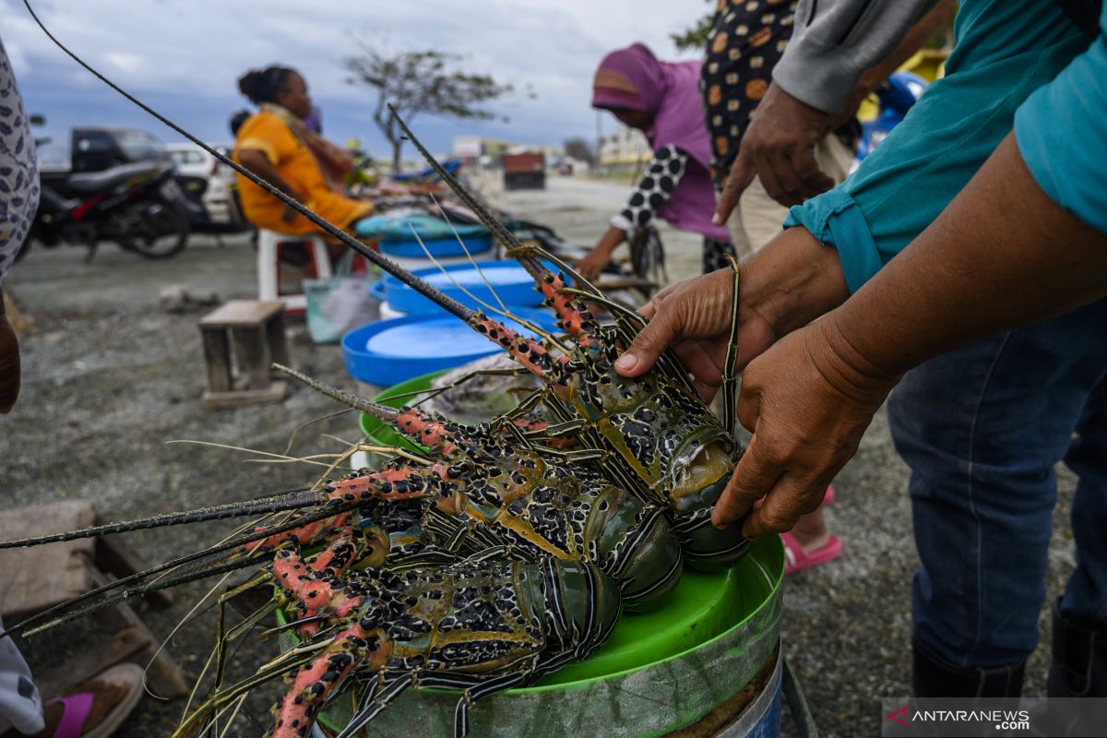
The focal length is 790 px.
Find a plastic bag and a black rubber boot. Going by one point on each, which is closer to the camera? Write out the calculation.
Plastic bag: at (339, 304), depth ≈ 262.0 cm
Black rubber boot: at (962, 677), depth ≈ 113.8 cm
Compare the depths: 113.8 < 262.0
Closer: black rubber boot
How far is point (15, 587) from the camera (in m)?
1.28
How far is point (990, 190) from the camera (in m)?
0.65
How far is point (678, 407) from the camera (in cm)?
91.9
